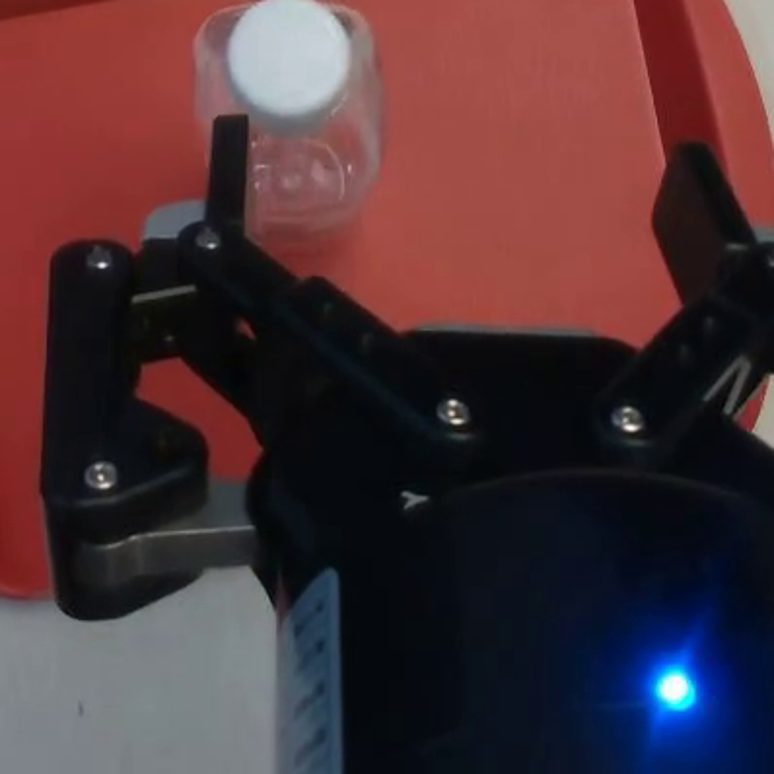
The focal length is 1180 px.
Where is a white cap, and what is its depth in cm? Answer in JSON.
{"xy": [286, 55], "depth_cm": 31.0}
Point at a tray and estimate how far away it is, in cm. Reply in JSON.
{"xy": [559, 43], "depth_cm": 53.2}
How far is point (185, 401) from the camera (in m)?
0.522
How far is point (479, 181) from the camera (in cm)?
53.0
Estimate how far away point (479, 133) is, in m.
0.530
